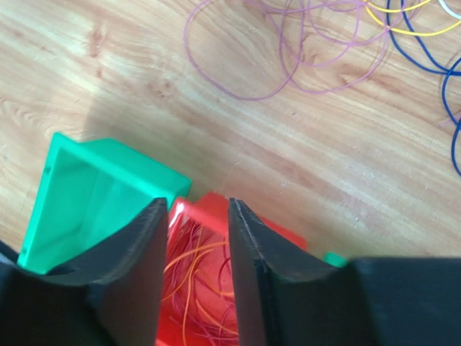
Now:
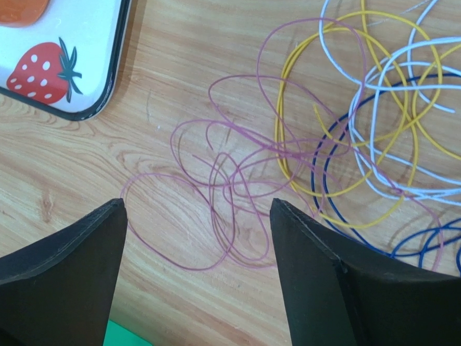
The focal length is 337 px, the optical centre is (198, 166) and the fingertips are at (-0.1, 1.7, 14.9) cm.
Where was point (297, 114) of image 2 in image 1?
out of view
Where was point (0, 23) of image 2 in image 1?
out of view
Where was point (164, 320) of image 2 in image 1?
[208, 154]
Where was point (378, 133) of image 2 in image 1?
out of view
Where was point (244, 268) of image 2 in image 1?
[302, 95]
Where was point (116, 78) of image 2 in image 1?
out of view
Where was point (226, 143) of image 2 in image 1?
out of view
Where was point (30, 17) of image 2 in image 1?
out of view
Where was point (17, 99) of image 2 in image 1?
out of view
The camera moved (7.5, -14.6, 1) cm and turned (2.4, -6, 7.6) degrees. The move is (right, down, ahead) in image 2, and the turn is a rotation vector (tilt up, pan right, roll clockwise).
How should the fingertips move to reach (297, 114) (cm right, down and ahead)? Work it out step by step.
Match in image 1: out of view, so can't triangulate
Depth ≈ 23.6 cm
Right of the camera = (x − centre x) × depth / focal length = (297 − 198) × 23.6 / 337 = 6.9 cm
Down from the camera = (y − centre y) × depth / focal length = (114 − 166) × 23.6 / 337 = -3.6 cm
Offset = (right, down, depth) − fingertips = (6.9, -3.6, 23.6) − (-0.1, 1.7, 14.9) = (7.0, -5.3, 8.7) cm
Between the fingers? no
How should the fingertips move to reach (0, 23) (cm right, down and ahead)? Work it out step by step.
Match in image 1: out of view, so can't triangulate
Depth ≈ 29.0 cm
Right of the camera ≈ -17.2 cm
Down from the camera ≈ -12.4 cm
Offset = (right, down, depth) − fingertips = (-17.2, -12.4, 29.0) − (-0.1, 1.7, 14.9) = (-17.1, -14.1, 14.1) cm
Between the fingers? no
